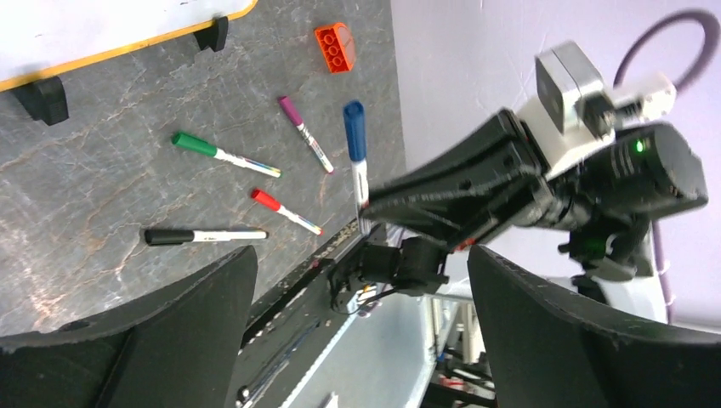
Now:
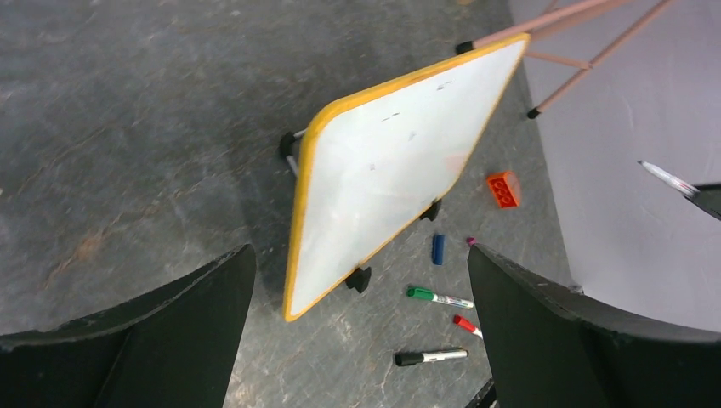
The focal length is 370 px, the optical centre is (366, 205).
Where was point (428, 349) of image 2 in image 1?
[207, 227]
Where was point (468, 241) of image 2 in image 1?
[280, 100]
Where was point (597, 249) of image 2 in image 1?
[432, 142]
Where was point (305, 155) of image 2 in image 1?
out of view
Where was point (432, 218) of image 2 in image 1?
[215, 49]
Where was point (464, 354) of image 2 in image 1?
[262, 235]
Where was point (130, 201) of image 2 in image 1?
out of view
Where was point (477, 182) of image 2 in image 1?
[301, 29]
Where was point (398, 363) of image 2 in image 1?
[148, 241]
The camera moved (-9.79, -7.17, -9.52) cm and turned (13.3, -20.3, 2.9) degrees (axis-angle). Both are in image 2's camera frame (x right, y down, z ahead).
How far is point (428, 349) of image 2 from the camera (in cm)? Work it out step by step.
In image 1: (207, 227)
Lens distortion: small
Corrected for the turn = (207, 227) rotated by (-13.3, 20.3, -2.9) degrees = (347, 316)
Shift in x = 347 - 428 = -81 px
Pixels from centre = 347 - 366 = -19 px
Depth = (focal length × move right - pixels from centre × move ahead) / shift = (370 × (-9.79) - (-19) × (-9.52)) / (-81) = (-3622.3 - 180.88) / (-81) = -3803.18 / (-81) = 47.0 cm
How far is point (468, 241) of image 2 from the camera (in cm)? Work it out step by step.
In image 1: (280, 100)
Lens distortion: small
Corrected for the turn = (280, 100) rotated by (-13.3, 20.3, -2.9) degrees = (411, 191)
Shift in x = 411 - 468 = -57 px
Pixels from centre = 411 - 366 = 45 px
Depth = (focal length × move right - pixels from centre × move ahead) / shift = (370 × (-9.79) - 45 × (-9.52)) / (-57) = (-3622.3 - (-428.4)) / (-57) = -3193.9 / (-57) = 56.0 cm
